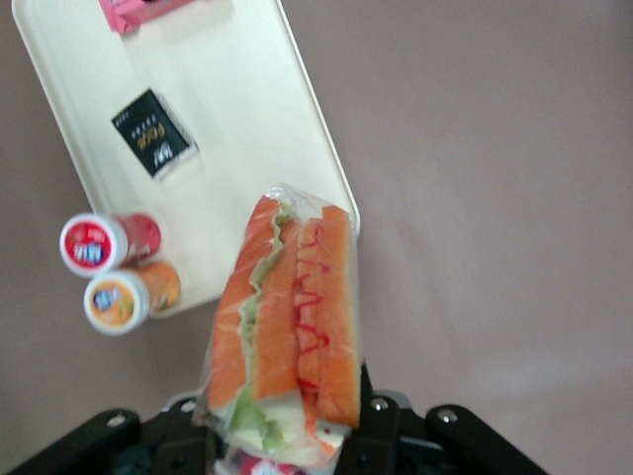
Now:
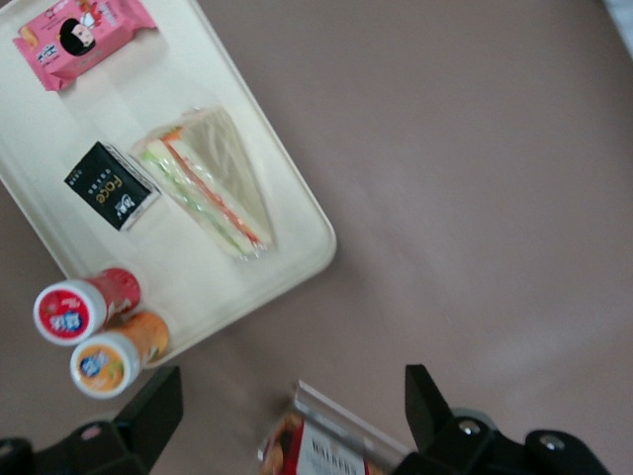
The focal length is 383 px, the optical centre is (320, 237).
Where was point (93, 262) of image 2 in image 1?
[122, 204]
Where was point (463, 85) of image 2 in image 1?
[515, 97]
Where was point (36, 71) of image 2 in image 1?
[105, 11]
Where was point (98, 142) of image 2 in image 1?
[149, 89]
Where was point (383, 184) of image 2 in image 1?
[416, 181]
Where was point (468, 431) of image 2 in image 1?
on the gripper
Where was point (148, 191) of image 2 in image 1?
[187, 145]
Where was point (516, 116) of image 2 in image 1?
[563, 137]
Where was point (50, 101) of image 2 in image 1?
[112, 42]
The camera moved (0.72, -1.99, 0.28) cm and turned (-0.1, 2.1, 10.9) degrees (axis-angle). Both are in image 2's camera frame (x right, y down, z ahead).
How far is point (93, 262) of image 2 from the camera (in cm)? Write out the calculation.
In image 1: (122, 204)
Lens distortion: small
Without the rotation = (122, 204) rotated by (0.1, -2.1, -10.9) degrees = (101, 243)
Disparity in y = 243 - 262 = -19 px
Pixels from centre = 243 - 237 = 6 px
Depth = (focal length * move down - pixels from centre * move ahead) / disparity = (383 * (-1.99) - 6 * 0.28) / (-19) = (-762.17 - 1.68) / (-19) = -763.85 / (-19) = 40.2 cm
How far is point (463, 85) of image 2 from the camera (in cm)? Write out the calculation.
In image 1: (515, 97)
Lens distortion: small
Without the rotation = (515, 97) rotated by (0.1, -2.1, -10.9) degrees = (469, 66)
Disparity in y = 66 - 85 = -19 px
Pixels from centre = 66 - 237 = -171 px
Depth = (focal length * move down - pixels from centre * move ahead) / disparity = (383 * (-1.99) - (-171) * 0.28) / (-19) = (-762.17 - (-47.88)) / (-19) = -714.29 / (-19) = 37.6 cm
